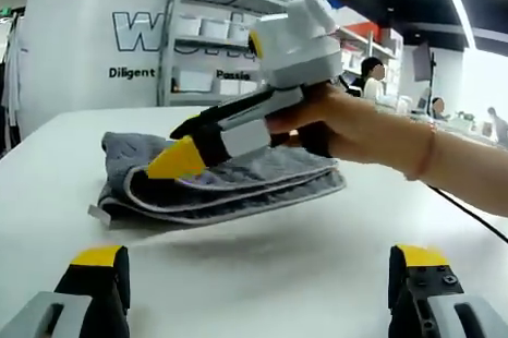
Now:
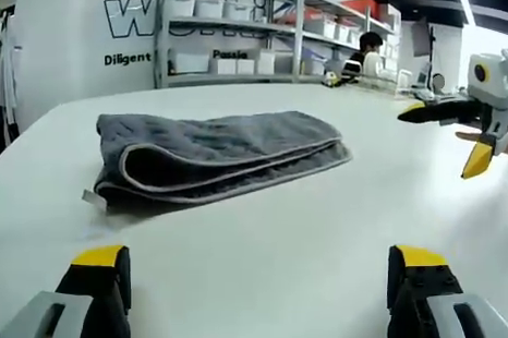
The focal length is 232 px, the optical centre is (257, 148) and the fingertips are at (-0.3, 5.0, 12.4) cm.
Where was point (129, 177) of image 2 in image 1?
[133, 196]
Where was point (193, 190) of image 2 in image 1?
[194, 211]
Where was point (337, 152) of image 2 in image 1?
[333, 179]
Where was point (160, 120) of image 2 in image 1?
[164, 142]
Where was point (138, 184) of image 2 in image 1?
[142, 203]
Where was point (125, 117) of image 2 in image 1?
[130, 136]
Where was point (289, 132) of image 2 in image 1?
[287, 159]
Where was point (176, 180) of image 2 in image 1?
[177, 201]
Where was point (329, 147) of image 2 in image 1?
[325, 175]
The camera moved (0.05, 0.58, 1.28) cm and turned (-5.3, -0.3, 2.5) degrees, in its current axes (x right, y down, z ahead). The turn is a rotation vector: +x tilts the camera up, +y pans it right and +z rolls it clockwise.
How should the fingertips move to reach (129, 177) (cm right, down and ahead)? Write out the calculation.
In image 1: (133, 196)
Lens distortion: too large to triangulate
Depth by eye ≈ 16.3 cm
Right of the camera ≈ -10.2 cm
Down from the camera ≈ 2.3 cm
From the fingertips = (right, down, depth) − fingertips = (-10.2, 2.3, 16.3) − (-0.3, 5.0, 12.4) = (-9.9, -2.7, 3.9) cm
Would closing now pinch that exact spot? no
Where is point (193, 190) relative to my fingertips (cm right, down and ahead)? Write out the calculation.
In image 1: (194, 211)
Lens distortion: small
Without the rotation = (194, 211) rotated by (5.3, 0.3, -2.5) degrees = (199, 191)
Parallax in x = 199 − 193 = 6 px, too small to triangulate
Depth by eye ≈ 21.2 cm
Right of the camera ≈ -6.1 cm
Down from the camera ≈ 3.9 cm
From the fingertips = (right, down, depth) − fingertips = (-6.1, 3.9, 21.2) − (-0.3, 5.0, 12.4) = (-5.8, -1.1, 8.8) cm
Would closing now pinch that exact spot? no
